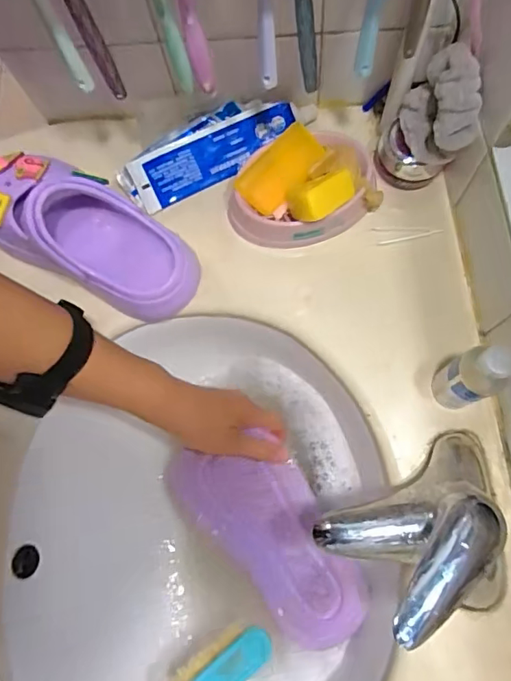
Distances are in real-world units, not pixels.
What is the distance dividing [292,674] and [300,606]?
0.228 ft

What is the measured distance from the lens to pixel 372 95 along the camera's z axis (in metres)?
0.52

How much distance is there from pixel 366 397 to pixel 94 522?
1.033ft

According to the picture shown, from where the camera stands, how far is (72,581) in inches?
21.06

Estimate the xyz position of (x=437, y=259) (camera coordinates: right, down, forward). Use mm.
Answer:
(182, -81, 477)

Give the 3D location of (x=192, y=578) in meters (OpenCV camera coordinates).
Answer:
(-0.063, 0.246, 0.541)

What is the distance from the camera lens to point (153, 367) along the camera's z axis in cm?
46.7

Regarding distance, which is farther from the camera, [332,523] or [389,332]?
[389,332]

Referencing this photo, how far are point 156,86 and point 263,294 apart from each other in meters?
0.23

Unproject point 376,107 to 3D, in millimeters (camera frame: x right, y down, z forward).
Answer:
(134, -256, 523)

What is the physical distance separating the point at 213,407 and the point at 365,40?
0.34 m

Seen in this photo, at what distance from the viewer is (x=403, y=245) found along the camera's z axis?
0.49 m

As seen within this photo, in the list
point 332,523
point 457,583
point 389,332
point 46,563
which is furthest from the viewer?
point 46,563

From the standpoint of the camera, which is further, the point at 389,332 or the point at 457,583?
the point at 389,332

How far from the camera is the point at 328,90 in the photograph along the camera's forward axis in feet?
1.71

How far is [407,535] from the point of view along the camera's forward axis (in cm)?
37.1

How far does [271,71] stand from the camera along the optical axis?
380mm

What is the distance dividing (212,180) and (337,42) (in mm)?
183

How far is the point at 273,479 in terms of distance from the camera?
0.51 metres

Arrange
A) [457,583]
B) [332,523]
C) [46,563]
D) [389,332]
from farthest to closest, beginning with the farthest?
1. [46,563]
2. [389,332]
3. [332,523]
4. [457,583]

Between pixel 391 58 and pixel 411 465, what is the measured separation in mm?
397

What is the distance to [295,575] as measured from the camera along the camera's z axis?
1.623 feet

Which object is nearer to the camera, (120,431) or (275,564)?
(275,564)
